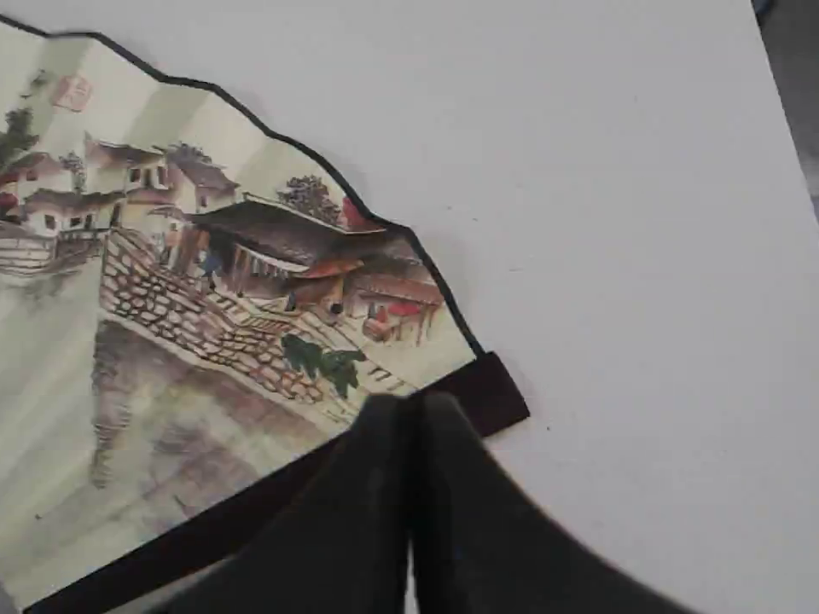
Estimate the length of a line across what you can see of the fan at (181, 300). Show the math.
Actual size ≈ 21.2 cm
Opposite edges: (181, 79), (181, 574)
Size in pixels = 574 − 79 = 495 px
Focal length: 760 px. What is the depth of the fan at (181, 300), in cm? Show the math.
Distance from the camera = focal length × actual size / size in pixels = 760 × 21.2 / 495 = 32.5 cm
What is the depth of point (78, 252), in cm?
32.4
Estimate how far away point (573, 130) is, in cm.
36.9
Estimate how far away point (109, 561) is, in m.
0.282
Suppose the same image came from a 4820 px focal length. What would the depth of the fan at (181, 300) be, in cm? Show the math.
Distance from the camera = focal length × actual size / size in pixels = 4820 × 21.2 / 495 = 206.4 cm
